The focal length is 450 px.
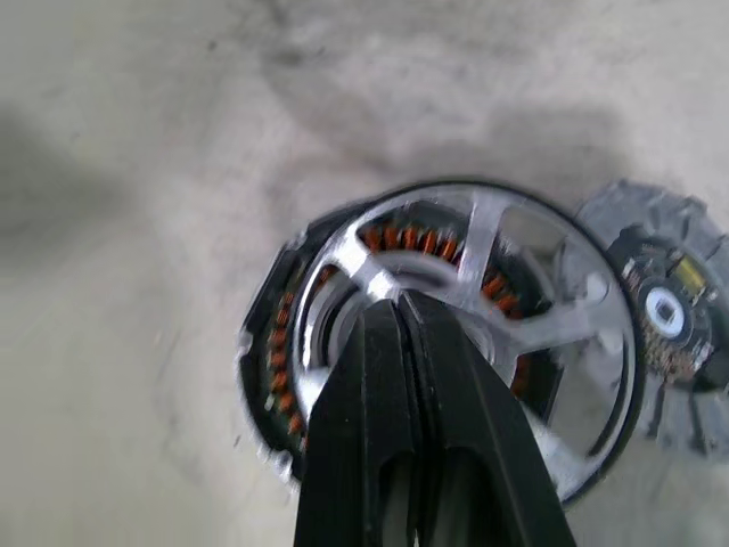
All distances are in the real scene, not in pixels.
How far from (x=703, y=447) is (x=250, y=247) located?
15.7cm

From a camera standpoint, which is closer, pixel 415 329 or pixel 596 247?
pixel 415 329

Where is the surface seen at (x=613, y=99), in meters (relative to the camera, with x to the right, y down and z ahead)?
(0.101, -0.069, 0.177)

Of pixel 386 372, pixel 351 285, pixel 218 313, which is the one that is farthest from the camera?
pixel 218 313

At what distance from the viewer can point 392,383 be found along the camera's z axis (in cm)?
6.6

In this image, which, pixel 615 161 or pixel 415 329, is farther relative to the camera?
pixel 615 161

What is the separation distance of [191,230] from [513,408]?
0.412ft

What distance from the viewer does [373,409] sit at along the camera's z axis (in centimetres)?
6.2

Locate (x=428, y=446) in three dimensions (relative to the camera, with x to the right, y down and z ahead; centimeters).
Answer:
(0.9, 2.3, 6.0)

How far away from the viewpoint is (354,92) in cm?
17.3

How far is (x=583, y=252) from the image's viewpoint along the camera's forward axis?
0.393ft

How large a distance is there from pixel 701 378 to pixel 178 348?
0.166 metres

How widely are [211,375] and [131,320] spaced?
0.105 feet

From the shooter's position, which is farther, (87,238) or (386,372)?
(87,238)

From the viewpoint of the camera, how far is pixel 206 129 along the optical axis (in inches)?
6.53

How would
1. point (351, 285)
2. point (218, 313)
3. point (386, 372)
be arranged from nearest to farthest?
point (386, 372) < point (351, 285) < point (218, 313)

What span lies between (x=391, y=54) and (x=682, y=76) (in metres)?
0.119

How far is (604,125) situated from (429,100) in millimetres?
68

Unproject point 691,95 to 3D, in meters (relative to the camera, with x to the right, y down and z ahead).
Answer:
(0.133, -0.072, 0.178)

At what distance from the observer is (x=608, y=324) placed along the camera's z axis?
0.117 metres

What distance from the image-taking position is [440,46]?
180 mm

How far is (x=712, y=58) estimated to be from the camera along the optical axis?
7.23 inches

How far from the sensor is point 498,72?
0.585 ft
